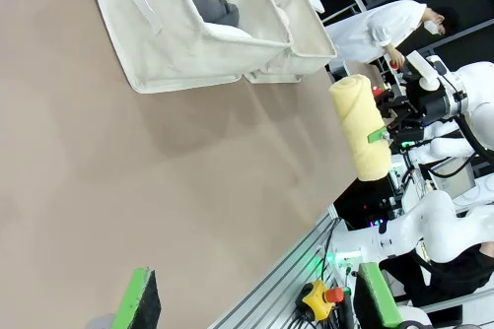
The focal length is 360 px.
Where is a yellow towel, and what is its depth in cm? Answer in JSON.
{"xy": [354, 101], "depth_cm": 61.4}
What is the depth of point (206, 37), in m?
0.390
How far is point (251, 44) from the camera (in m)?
0.470
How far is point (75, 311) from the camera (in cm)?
29.1
